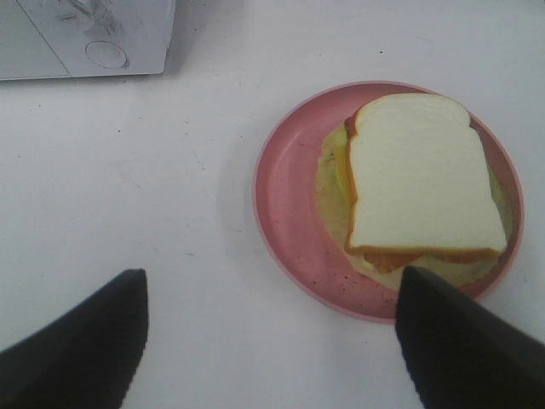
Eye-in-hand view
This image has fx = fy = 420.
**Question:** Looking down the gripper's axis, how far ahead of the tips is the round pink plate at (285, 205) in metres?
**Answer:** 0.233 meters.

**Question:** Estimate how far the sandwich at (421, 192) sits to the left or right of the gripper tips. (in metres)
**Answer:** Right 0.114 meters.

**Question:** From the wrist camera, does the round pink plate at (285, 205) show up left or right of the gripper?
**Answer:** Right.

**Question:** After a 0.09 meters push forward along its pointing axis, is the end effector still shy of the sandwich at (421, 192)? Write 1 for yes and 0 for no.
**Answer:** 1

